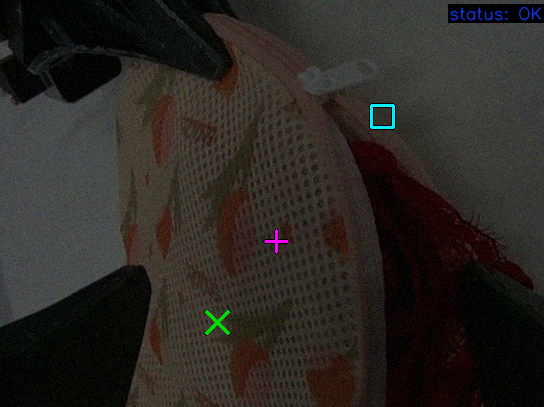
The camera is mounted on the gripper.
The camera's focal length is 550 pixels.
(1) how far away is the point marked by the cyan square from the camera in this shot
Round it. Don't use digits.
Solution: Nineteen centimetres
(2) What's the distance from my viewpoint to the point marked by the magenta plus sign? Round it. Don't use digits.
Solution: Sixteen centimetres
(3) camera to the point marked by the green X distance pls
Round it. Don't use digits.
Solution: Nineteen centimetres
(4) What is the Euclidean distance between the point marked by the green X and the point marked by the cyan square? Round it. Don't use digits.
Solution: Nine centimetres
